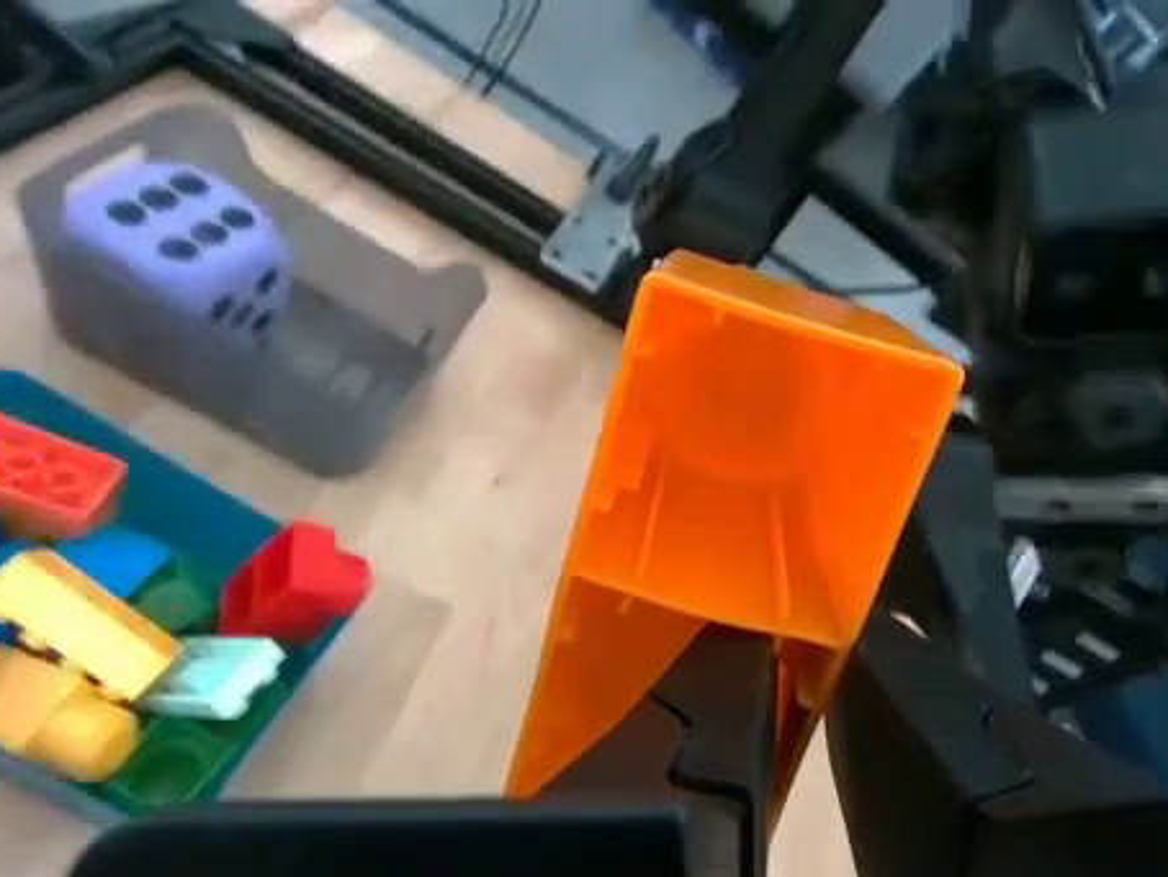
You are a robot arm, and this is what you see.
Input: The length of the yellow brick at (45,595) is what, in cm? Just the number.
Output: 6.5
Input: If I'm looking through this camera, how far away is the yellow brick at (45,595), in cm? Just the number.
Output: 30.1
